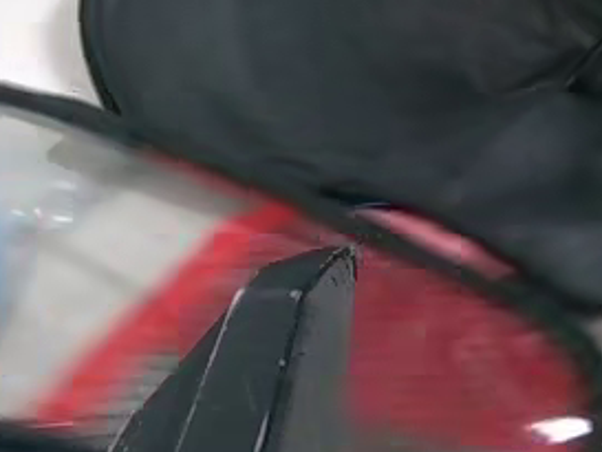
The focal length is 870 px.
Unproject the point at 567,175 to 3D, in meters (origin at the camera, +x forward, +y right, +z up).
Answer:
(0.278, 0.088, 0.017)

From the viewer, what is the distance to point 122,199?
11.83 inches

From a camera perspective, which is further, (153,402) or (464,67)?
(464,67)

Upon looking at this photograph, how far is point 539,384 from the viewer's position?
0.749 ft

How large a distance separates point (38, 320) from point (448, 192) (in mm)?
128

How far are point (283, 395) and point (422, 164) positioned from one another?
227mm

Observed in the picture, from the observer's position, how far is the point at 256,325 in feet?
0.256

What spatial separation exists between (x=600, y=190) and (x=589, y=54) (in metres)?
0.060

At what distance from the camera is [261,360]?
74mm

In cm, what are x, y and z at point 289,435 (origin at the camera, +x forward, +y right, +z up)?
(6.9, -0.1, -1.6)

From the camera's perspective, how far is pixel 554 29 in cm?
32.4

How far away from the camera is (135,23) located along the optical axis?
31.4cm

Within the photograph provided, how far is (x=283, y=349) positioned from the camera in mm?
75

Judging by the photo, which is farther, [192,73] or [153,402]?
[192,73]

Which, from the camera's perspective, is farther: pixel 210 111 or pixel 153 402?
pixel 210 111

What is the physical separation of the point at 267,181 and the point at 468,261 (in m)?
0.074

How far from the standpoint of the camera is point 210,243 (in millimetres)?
283

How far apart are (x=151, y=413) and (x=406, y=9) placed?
0.898 feet

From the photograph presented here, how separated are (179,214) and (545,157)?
12.2 centimetres

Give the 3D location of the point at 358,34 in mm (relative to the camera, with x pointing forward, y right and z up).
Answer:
(321, 21, 71)

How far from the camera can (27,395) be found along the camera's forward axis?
251 mm
